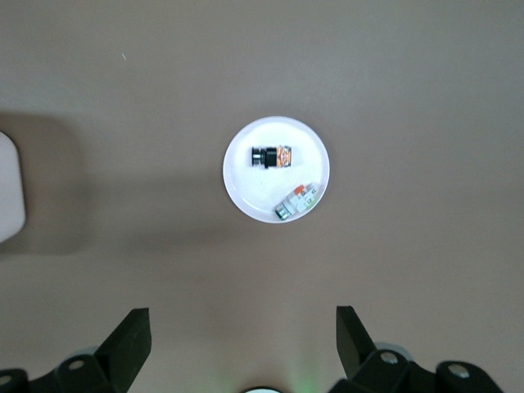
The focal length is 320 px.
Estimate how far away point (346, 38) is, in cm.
51.4
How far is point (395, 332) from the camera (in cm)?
63.8
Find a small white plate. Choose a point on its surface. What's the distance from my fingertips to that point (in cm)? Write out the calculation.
Where the fingertips would meet: at (242, 313), depth ≈ 16.4 cm
Small white plate: at (257, 188), depth ≈ 56.8 cm
Forward = object depth − fingertip depth = 56.8 − 16.4 = 40.4 cm
Right of the fingertips ≈ -0.1 cm
Down from the fingertips ≈ -7.6 cm
Total distance = √(forward² + right² + down²) = √(40.4² + (-0.1)² + (-7.6)²) = 41.1 cm
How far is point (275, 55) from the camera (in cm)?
51.9
